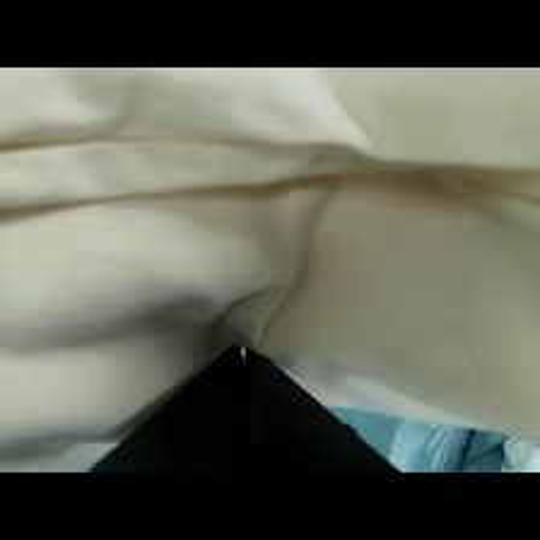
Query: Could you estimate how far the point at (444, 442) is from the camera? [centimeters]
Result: Around 41.1cm.
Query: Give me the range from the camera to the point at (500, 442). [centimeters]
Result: Close to 43.8cm.
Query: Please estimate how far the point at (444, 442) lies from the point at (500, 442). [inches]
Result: It's about 2.3in.
